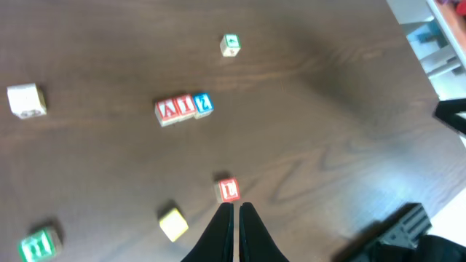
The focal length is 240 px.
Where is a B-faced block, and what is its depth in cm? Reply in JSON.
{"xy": [167, 111], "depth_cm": 38.0}
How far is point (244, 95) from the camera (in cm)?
47.9
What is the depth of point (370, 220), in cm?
51.4
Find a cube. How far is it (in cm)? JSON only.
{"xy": [173, 224], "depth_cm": 33.8}
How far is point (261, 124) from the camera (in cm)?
47.6
